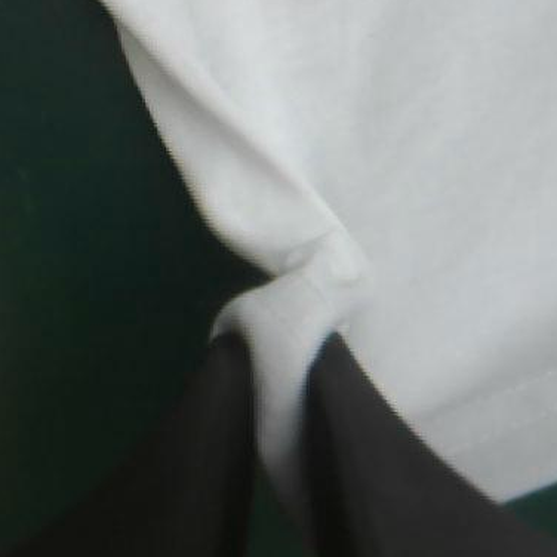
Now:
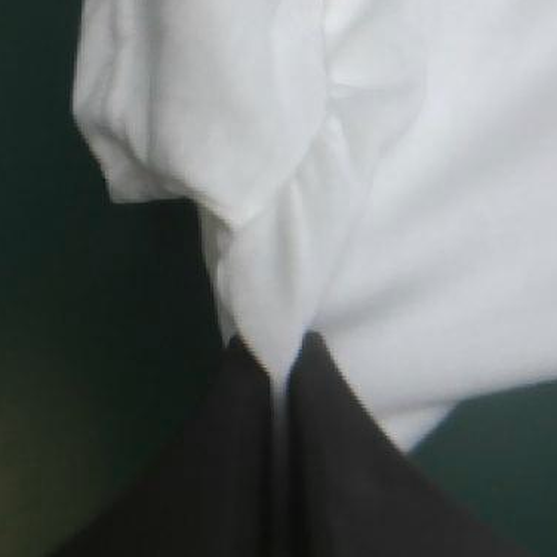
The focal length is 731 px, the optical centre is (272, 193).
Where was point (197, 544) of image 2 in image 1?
on the gripper
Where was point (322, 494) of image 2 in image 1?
on the gripper
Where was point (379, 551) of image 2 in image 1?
on the gripper
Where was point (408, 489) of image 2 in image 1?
on the gripper
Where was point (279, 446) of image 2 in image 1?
on the gripper
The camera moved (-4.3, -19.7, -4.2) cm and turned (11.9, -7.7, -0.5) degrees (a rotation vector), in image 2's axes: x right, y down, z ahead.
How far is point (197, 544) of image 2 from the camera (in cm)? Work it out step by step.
Same point in image 1: it moves with the camera, so can't triangulate
Depth by eye ≈ 6.4 cm
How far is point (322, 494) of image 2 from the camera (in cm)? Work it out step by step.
Same point in image 1: it moves with the camera, so can't triangulate
Depth by eye ≈ 7.3 cm
